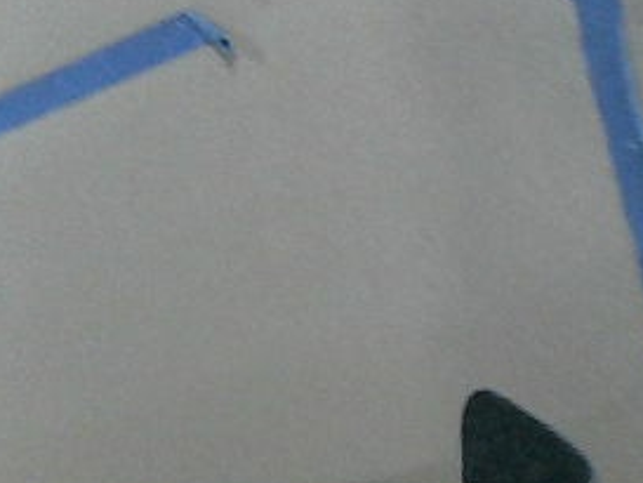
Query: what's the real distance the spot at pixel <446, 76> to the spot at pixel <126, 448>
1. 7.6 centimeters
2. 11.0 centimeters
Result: 2
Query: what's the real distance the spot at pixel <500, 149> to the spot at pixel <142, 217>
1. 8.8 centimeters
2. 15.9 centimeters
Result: 1
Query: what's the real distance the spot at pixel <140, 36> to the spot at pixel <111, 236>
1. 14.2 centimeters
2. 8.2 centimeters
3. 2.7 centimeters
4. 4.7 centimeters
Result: 4
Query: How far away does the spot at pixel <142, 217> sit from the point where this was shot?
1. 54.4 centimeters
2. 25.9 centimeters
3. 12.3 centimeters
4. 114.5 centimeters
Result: 2
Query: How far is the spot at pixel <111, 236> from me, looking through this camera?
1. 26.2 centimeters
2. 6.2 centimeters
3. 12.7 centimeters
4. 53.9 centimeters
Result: 1
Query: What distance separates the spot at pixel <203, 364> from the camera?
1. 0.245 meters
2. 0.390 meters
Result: 1
